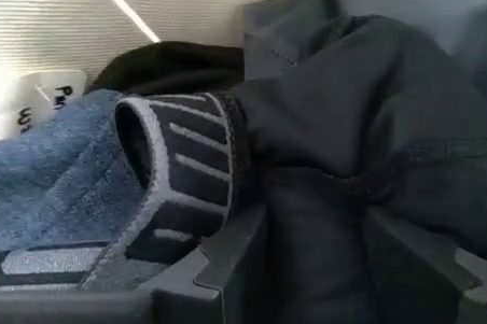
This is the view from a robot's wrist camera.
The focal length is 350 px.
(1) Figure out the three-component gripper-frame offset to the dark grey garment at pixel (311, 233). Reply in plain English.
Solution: In gripper coordinates, the offset from the fingertips to the dark grey garment at pixel (311, 233) is 1 mm to the left, 2 mm down and 6 mm back.
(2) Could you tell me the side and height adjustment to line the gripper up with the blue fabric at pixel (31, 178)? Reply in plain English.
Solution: To point right at the blue fabric at pixel (31, 178), I need to shift 95 mm to the left and 9 mm up.
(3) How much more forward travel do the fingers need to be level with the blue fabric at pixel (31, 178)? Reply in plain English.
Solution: The approach depth from the fingertips to the blue fabric at pixel (31, 178) is about 11 mm.
